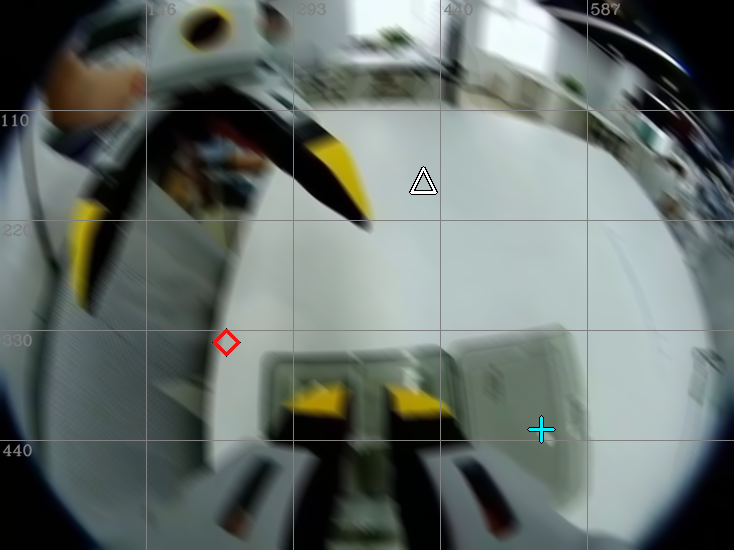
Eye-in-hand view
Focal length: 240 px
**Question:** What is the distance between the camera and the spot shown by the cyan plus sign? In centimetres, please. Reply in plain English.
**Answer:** I'd say 12.0 cm.

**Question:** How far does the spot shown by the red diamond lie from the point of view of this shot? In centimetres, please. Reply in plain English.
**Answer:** 19.4 cm from the camera.

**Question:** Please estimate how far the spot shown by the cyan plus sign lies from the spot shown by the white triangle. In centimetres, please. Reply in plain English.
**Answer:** Best guess: 31.4 cm.

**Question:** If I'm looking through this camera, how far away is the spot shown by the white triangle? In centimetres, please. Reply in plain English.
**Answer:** Its depth is about 30.5 cm.

